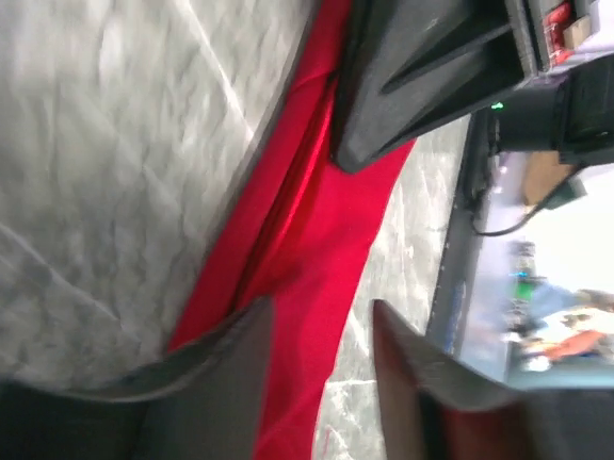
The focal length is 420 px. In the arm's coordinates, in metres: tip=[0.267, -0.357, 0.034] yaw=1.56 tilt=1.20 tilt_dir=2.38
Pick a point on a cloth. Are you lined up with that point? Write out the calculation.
Cloth: pixel (293, 244)
Where the gripper would land if lowered straight down: (280, 301)
Offset right in the image ≈ 0.009 m
Offset up in the image ≈ 0.021 m
Image right, in the arm's axes = (cos(yaw), sin(yaw)) = (cos(1.56), sin(1.56)) = (0.011, 1.000)
Image up, in the arm's axes = (-sin(yaw), cos(yaw)) = (-1.000, 0.011)
Move = offset right * image right + offset up * image up = 0.009 * (0.011, 1.000) + 0.021 * (-1.000, 0.011) = (-0.021, 0.009) m
Target = tip + move = (0.267, -0.357) + (-0.021, 0.009) = (0.246, -0.348) m
Distance to move = sqrt((-0.021)^2 + 0.009^2) = 0.023 m
Lined up (within 0.02 m)? 0.023 >= 0.02, so no
